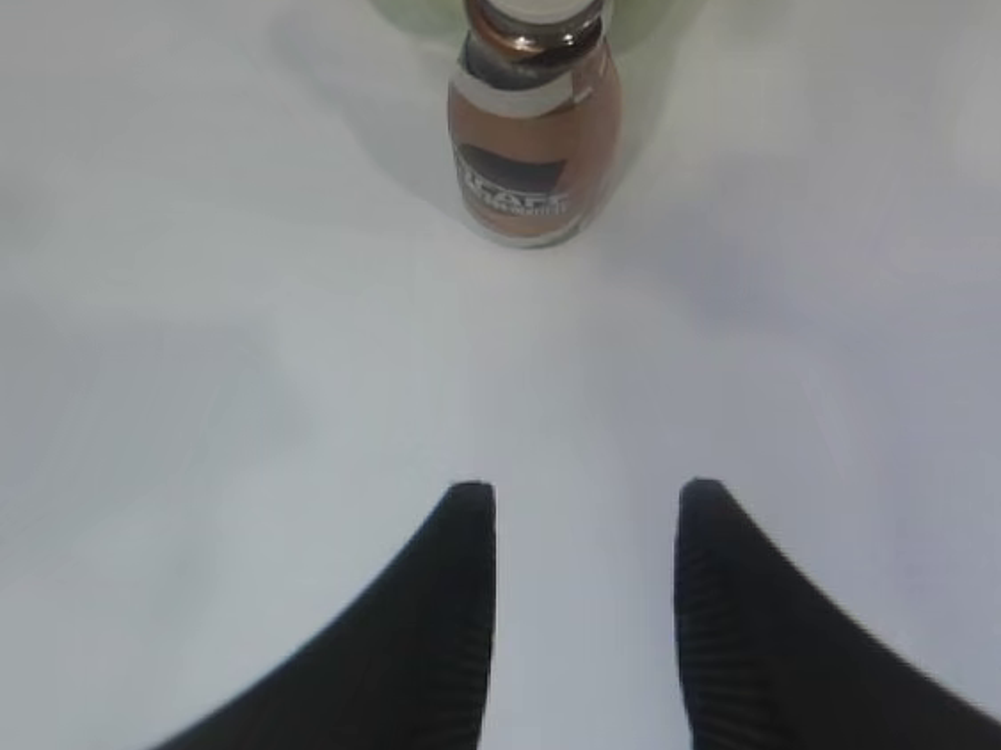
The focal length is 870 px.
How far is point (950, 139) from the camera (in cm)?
37.1
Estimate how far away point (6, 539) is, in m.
0.318
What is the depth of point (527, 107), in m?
0.246
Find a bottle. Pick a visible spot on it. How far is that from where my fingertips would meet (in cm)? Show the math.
Where the fingertips would meet: at (586, 543), depth ≈ 12.0 cm
Bottle: at (536, 86), depth ≈ 23.7 cm
Ahead = object depth − fingertip depth = 23.7 − 12.0 = 11.7 cm
Right of the fingertips ≈ -1.2 cm
Down from the fingertips ≈ -9.3 cm
Total distance = √(ahead² + right² + down²) = √(11.7² + (-1.2)² + (-9.3)²) = 15.0 cm
